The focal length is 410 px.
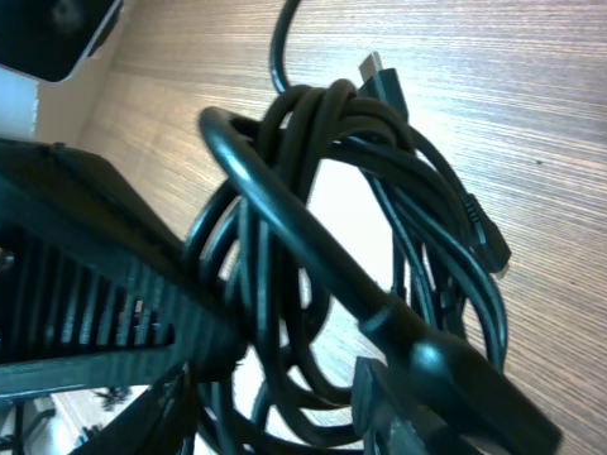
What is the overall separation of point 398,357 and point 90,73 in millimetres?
809

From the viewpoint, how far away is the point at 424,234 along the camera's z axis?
137 millimetres

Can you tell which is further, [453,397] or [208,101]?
[208,101]

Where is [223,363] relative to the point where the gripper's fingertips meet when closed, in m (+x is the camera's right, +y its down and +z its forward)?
(-0.014, -0.002, 0.003)

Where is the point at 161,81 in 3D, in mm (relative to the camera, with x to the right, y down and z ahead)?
(-218, -224, 615)

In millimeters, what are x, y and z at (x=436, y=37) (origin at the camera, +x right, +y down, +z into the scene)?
(113, -162, 353)

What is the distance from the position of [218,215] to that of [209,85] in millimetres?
484

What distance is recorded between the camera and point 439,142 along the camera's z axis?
1.088 feet

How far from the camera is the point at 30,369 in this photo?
0.095m

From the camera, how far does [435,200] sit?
134mm

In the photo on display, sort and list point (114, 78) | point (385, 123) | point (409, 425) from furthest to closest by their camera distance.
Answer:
1. point (114, 78)
2. point (385, 123)
3. point (409, 425)

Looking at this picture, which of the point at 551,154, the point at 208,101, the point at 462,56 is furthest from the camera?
the point at 208,101

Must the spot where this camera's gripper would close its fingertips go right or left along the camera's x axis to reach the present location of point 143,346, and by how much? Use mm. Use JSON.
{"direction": "left", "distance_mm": 33}

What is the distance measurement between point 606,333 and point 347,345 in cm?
17.3

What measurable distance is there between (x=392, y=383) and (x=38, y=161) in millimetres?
99

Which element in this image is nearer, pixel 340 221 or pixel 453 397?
pixel 453 397

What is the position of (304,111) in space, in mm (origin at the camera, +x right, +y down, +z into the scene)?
(0, -30, 105)

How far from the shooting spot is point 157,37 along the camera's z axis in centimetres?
65.5

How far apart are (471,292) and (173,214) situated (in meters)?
0.442

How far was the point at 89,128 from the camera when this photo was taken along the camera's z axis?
0.735m

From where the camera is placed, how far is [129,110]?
2.147 feet

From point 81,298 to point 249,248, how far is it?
4.2 cm

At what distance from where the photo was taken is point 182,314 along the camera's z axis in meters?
0.095

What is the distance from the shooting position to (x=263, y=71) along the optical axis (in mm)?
477

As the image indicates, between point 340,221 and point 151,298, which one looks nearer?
point 151,298

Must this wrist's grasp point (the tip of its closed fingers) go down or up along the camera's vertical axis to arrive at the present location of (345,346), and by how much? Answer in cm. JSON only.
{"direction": "down", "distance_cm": 6.4}

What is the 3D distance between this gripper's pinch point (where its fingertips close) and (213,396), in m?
0.019
